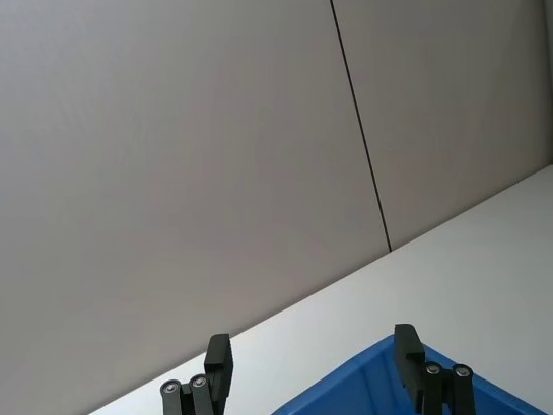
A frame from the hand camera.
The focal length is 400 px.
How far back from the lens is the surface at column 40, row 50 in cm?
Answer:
41.6 cm
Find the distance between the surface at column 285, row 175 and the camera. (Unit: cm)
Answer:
54.9 cm
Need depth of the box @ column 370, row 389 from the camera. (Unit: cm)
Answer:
32.7 cm
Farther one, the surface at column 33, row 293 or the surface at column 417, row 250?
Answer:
The surface at column 417, row 250
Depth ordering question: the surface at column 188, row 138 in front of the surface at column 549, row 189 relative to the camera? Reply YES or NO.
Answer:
YES
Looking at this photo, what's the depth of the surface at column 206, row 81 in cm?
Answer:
49.1 cm
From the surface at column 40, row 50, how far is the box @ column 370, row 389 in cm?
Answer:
45.7 cm
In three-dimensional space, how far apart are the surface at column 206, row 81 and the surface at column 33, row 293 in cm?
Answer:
30.7 cm
